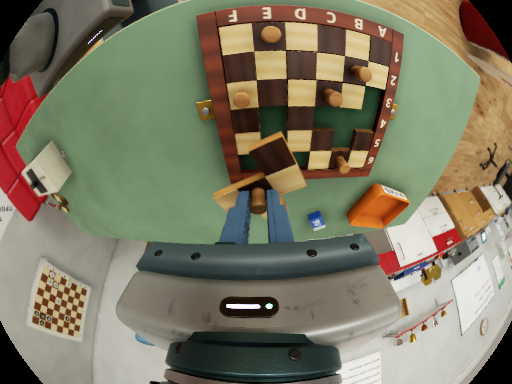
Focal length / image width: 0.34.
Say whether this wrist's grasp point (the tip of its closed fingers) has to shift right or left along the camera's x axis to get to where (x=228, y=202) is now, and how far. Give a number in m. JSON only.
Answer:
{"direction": "left", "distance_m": 0.031}

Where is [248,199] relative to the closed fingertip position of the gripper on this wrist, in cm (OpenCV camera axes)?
(-0.9, -0.1, -1.6)

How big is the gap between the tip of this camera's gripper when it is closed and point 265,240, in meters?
0.268

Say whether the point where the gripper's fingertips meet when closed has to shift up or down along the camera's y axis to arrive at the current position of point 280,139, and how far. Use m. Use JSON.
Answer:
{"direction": "up", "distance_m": 0.046}

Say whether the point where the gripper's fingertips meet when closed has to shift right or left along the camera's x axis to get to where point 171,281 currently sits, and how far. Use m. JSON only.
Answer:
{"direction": "left", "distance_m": 0.035}

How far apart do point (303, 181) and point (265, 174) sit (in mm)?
36

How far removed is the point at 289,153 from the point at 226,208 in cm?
9.1

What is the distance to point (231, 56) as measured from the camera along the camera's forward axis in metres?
0.125

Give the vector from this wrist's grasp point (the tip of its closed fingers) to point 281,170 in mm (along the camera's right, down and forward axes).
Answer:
(19, -25, -19)

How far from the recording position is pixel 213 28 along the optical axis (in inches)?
4.03

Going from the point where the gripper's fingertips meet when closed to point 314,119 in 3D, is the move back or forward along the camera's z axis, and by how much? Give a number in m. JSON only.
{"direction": "forward", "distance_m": 0.019}

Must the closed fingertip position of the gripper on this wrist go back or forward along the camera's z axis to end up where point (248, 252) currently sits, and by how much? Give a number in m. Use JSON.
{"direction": "back", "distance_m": 0.093}

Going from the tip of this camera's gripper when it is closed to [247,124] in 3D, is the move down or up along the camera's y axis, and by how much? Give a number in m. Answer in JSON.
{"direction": "up", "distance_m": 0.081}

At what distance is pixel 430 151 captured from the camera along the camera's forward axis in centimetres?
20.2

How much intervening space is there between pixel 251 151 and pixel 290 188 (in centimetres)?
5.5

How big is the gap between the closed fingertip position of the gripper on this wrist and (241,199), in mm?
25

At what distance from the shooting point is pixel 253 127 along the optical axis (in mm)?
183

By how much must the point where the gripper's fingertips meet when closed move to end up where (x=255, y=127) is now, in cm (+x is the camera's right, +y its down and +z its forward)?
(-0.3, -7.9, 1.9)

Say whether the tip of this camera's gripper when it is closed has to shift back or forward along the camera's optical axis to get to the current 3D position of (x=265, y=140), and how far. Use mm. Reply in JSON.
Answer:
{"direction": "back", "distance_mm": 35}

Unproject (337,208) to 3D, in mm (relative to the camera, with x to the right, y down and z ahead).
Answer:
(163, 33, 318)
